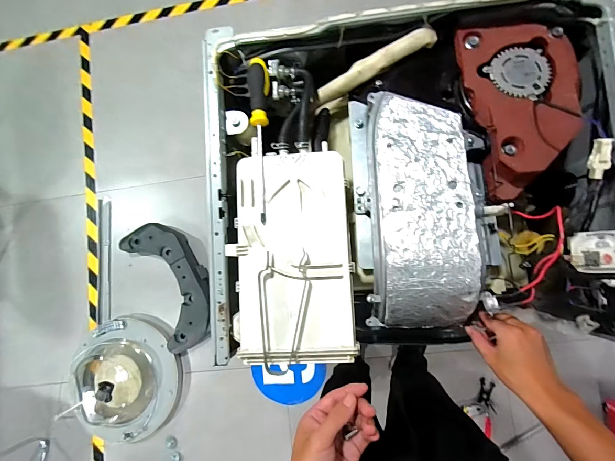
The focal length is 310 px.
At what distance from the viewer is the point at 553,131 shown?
0.404 meters

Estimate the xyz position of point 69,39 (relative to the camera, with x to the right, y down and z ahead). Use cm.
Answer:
(-85.1, -68.5, 115.4)

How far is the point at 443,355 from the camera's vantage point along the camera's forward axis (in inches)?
42.62

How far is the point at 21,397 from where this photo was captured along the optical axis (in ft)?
3.411

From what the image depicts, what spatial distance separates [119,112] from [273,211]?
3.578 feet

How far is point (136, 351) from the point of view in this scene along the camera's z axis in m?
1.145

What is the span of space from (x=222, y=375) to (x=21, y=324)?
0.696 m

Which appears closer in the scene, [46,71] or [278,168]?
[278,168]

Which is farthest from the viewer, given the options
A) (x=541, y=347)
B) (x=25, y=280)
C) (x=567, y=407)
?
(x=25, y=280)

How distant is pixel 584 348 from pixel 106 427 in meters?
1.698

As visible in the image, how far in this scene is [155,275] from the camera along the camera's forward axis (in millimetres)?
1172

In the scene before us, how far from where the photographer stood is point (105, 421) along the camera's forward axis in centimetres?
104.4

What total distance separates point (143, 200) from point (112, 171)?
0.154 m

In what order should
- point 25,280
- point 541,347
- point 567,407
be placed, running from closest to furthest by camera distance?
point 567,407 → point 541,347 → point 25,280

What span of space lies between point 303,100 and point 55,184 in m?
1.136

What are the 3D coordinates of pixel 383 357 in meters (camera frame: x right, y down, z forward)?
(0.274, 0.455, 1.113)

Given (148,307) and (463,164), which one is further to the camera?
(148,307)

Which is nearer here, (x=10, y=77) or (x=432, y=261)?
(x=432, y=261)

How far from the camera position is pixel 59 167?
3.808ft

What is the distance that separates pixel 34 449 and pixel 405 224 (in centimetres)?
140.1

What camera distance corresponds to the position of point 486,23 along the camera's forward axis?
472 millimetres

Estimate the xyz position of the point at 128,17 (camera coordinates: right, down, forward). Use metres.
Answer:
(-0.656, -0.785, 1.178)

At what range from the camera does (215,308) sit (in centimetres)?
43.2
